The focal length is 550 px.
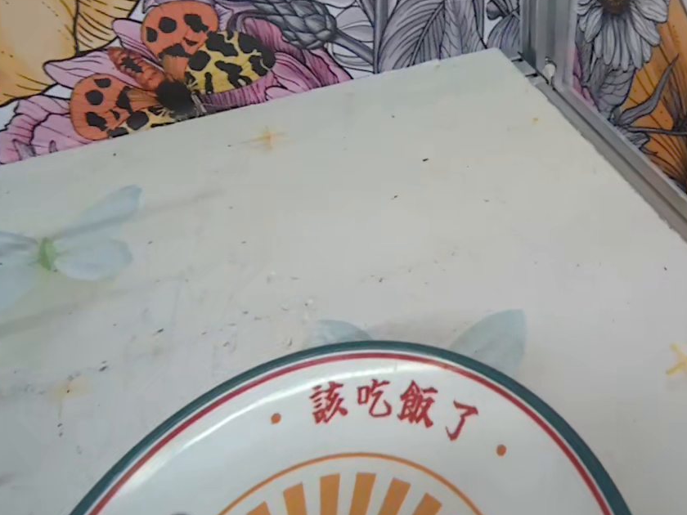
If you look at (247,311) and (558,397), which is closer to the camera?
(558,397)

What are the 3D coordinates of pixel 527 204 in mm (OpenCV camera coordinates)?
(109, -28, 308)

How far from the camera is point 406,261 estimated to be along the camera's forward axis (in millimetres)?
298

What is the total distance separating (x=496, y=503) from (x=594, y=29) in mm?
378

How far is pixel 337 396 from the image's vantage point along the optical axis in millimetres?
209

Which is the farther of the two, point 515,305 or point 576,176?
point 576,176

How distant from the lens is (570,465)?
16.4cm

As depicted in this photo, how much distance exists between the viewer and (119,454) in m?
0.259

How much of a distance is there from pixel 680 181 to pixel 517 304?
0.195 m

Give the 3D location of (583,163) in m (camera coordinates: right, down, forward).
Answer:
(0.153, -0.055, 0.323)

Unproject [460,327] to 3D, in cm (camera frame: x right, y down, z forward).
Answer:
(5.8, 3.2, 26.0)

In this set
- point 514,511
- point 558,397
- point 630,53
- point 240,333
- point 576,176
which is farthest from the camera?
point 630,53

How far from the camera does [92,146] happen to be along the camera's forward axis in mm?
447

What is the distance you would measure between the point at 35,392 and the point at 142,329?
0.158ft

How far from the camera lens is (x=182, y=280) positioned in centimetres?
32.5

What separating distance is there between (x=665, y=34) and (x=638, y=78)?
0.151 feet

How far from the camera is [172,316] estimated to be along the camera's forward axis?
308mm

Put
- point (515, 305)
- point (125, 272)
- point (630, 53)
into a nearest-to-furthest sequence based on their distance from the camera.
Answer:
1. point (515, 305)
2. point (125, 272)
3. point (630, 53)

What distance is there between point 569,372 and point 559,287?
0.048 metres

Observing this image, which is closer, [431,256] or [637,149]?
[431,256]

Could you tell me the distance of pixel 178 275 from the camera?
1.079ft

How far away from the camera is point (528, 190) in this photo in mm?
317

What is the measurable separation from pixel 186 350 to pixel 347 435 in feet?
0.382
